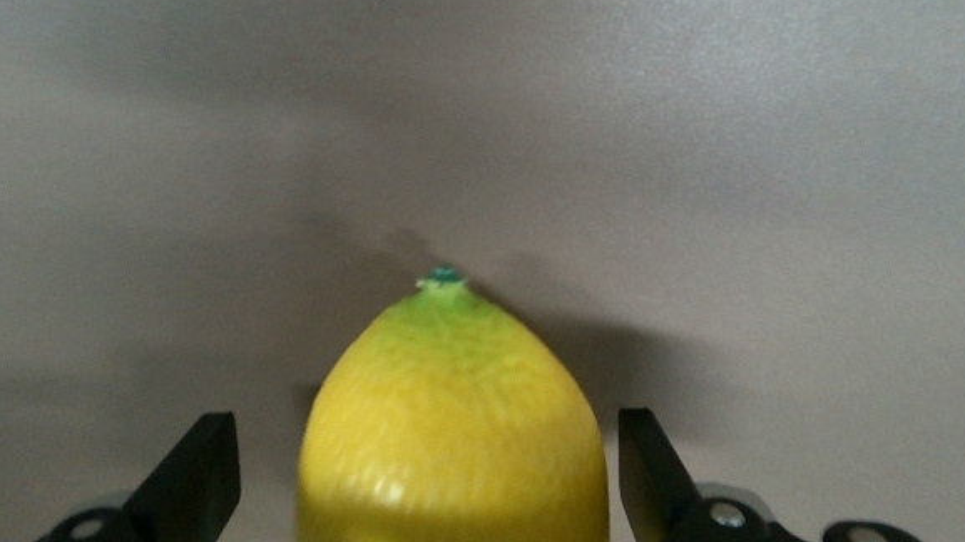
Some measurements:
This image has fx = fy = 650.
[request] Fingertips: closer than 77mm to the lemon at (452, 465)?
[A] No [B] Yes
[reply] [B]
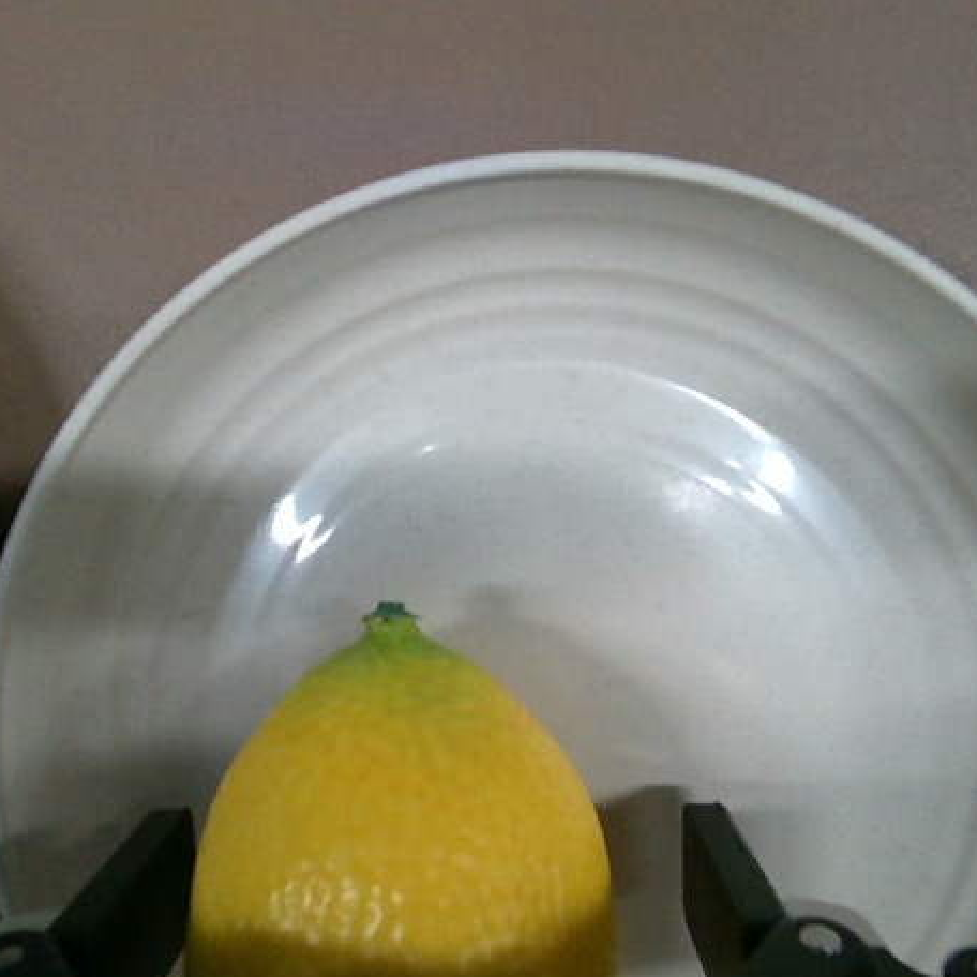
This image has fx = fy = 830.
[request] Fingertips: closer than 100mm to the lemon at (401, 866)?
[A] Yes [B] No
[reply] [A]
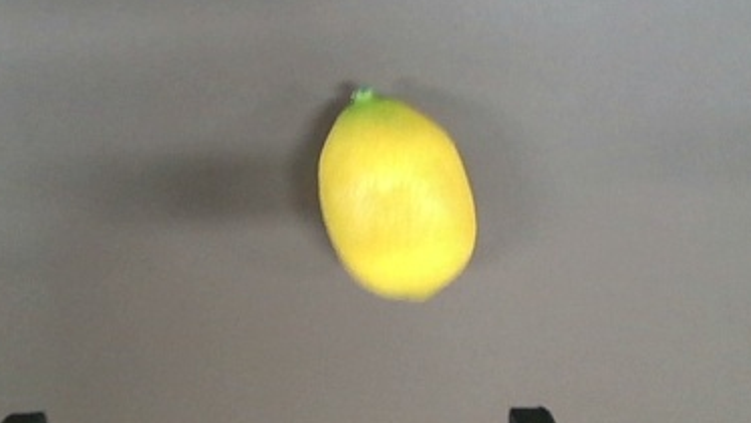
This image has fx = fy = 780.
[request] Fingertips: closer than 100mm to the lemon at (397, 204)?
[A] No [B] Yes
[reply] [A]
